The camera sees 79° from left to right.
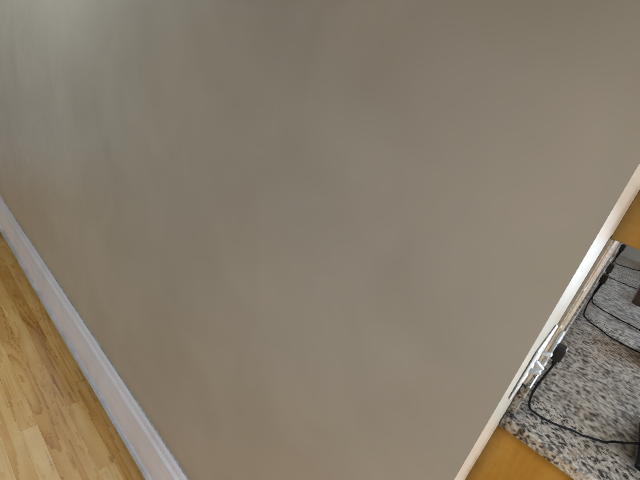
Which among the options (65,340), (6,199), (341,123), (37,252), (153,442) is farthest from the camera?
(6,199)

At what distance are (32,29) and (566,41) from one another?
218.8cm

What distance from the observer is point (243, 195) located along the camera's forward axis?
0.91m

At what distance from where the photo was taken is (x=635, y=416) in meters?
1.13

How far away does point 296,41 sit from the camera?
0.73 metres

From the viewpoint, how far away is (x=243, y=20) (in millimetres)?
825

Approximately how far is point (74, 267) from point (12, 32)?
126.9cm

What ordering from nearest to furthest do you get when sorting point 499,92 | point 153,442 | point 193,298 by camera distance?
point 499,92 < point 193,298 < point 153,442

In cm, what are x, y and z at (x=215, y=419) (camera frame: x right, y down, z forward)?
(-30.6, 52.6, 113.9)

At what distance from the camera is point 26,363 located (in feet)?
6.06

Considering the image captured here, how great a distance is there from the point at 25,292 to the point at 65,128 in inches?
46.83

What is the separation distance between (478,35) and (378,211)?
0.29 meters

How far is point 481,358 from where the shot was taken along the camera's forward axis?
580 mm

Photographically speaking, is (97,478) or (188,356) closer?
(188,356)

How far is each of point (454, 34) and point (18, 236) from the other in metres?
2.86

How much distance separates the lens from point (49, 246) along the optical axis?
6.803 feet

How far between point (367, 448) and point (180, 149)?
0.86m

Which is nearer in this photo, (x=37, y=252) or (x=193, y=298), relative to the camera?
(x=193, y=298)

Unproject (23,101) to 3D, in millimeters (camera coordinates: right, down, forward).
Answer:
(-1545, -722, 2025)

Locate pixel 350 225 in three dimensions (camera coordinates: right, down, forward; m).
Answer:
(0.056, -0.026, 0.710)

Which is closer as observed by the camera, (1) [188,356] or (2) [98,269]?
(1) [188,356]

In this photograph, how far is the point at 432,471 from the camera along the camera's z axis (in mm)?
665

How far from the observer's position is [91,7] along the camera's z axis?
51.88 inches
